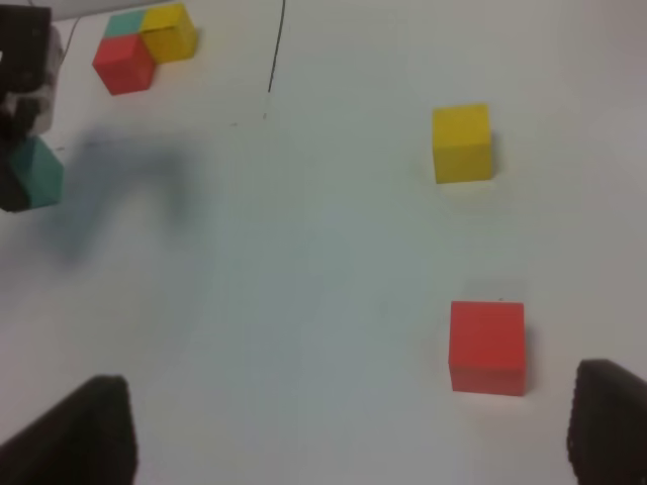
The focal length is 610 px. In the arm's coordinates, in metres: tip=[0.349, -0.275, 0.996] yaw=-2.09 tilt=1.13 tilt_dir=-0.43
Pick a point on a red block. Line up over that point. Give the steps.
Red block: at (487, 345)
Where the gripper would land: below the picture
Error right in the picture ≈ 0.056 m
Error up in the picture ≈ 0.110 m
Picture right, in the arm's axes = (cos(yaw), sin(yaw)) = (cos(-2.09), sin(-2.09)) = (-0.496, -0.868)
Picture up, in the arm's axes = (-sin(yaw), cos(yaw)) = (0.868, -0.496)
Move = error right · picture right + error up · picture up = 0.056 · (-0.496, -0.868) + 0.110 · (0.868, -0.496) = (0.068, -0.103) m
Target = tip + move = (0.349, -0.275) + (0.068, -0.103) = (0.417, -0.378) m
Length of the move = √(0.068² + (-0.103)²) = 0.123 m
Already lined up (within 0.02 m)? 0.123 ≥ 0.02, so no
